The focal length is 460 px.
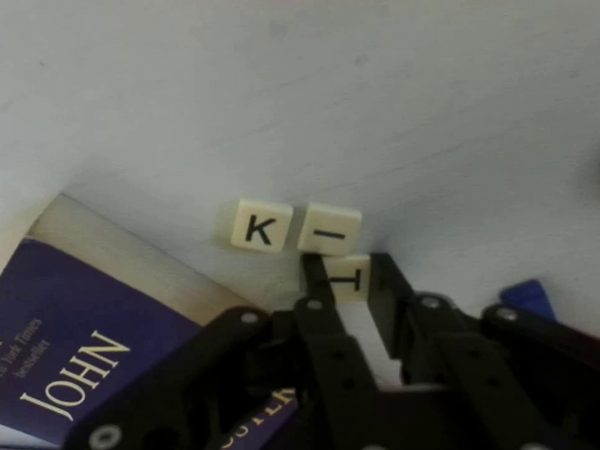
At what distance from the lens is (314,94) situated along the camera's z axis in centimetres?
13.5

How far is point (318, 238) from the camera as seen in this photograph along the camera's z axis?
16.2 centimetres

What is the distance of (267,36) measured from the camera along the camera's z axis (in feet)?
0.410

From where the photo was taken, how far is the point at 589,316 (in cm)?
19.4

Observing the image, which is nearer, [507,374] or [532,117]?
[507,374]

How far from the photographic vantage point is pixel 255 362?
11.7cm

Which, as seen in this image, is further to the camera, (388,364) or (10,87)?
(388,364)

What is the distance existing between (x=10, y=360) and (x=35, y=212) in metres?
0.052

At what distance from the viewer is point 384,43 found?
12.8cm

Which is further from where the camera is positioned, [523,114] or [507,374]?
[523,114]

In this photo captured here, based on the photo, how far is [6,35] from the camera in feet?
0.395

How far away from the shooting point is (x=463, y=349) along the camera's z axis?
102mm

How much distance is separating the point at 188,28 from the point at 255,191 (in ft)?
0.177

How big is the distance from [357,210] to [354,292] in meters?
0.033

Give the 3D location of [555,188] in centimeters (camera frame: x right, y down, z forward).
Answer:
(8.4, -1.2, 15.8)

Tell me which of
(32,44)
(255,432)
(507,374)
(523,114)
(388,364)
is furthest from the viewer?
(388,364)

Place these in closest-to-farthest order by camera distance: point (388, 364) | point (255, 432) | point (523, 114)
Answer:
point (523, 114), point (255, 432), point (388, 364)

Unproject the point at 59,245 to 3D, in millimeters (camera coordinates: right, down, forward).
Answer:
(-72, 6, 132)

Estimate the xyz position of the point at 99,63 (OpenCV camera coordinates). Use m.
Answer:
(-0.057, -0.046, 0.126)

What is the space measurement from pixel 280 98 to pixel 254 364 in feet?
0.248

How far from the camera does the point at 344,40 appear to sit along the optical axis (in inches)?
4.99

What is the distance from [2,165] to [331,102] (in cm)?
10.7

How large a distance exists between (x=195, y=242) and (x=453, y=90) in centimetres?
9.7
